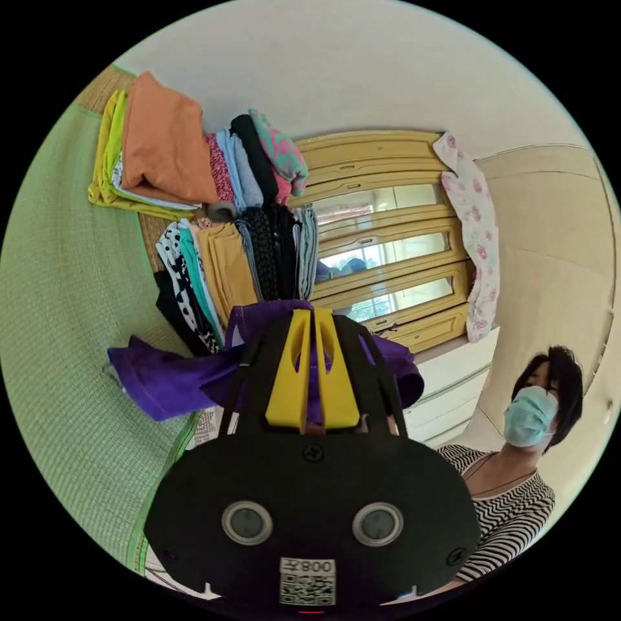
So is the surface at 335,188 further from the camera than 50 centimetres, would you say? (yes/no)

Yes.

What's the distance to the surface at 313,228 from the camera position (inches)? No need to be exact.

24 inches.

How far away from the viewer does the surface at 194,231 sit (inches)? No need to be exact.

12 inches.

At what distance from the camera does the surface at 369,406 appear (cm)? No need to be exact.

7 centimetres.

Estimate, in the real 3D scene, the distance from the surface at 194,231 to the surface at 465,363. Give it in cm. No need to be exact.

201 centimetres.

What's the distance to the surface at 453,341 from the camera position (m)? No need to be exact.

1.28 metres.

